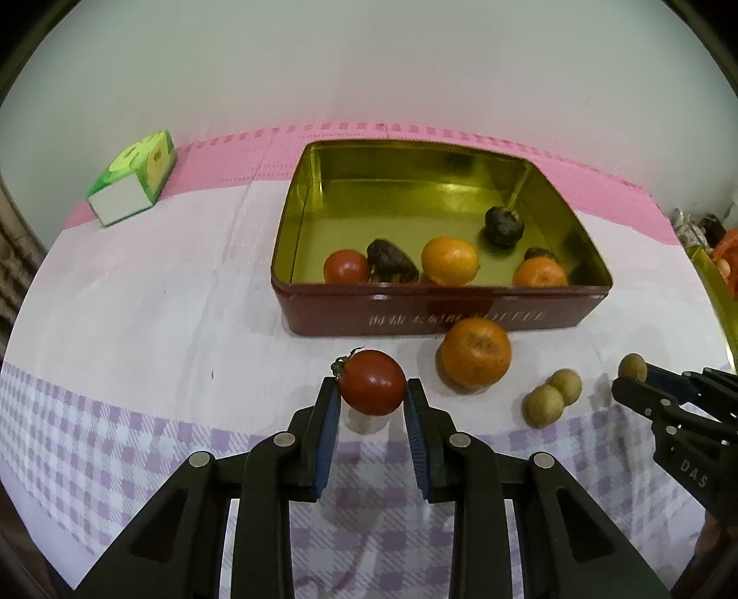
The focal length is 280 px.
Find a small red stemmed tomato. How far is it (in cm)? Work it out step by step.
Position in the image: (372, 381)
Edges: (353, 350), (389, 413)
Apparent span = √((389 − 353)² + (413 − 350)²) = 73 px
Real span ≈ 3.0 cm
Depth = focal length × real span / apparent span = 280 × 3.0 / 73 = 11.5 cm
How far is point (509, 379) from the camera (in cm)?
16.4
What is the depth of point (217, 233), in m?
0.23
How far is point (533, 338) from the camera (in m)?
0.18
